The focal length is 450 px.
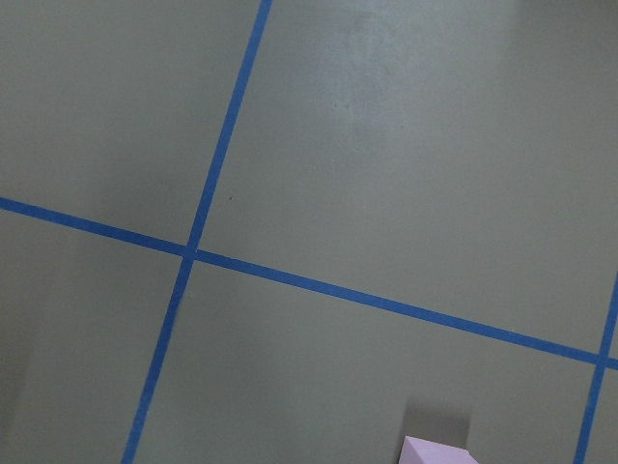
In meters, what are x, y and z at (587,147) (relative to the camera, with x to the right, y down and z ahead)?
(0.262, -0.078, 0.417)

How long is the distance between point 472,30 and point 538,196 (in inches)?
6.55

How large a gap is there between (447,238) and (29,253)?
36.6 cm

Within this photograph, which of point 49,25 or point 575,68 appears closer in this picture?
point 49,25

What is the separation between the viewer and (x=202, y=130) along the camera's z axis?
39.4cm

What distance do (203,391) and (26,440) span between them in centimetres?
15.1

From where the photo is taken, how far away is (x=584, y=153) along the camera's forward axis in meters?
0.42

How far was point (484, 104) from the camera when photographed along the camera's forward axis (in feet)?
1.35

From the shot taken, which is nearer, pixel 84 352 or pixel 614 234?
pixel 84 352

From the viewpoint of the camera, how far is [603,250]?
0.41 metres

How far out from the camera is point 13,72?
15.15 inches

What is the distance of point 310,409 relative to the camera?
39.0cm

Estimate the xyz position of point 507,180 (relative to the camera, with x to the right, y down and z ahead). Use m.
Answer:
(0.183, -0.046, 0.411)

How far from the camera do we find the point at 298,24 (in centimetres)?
40.4

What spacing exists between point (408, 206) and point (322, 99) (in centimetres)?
12.5

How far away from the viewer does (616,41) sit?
424mm

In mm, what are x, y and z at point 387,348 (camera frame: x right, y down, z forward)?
(70, 105, 397)

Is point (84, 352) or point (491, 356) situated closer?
point (84, 352)

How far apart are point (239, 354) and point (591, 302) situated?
326 millimetres

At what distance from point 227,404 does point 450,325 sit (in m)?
0.21

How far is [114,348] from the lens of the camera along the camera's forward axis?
38.1cm
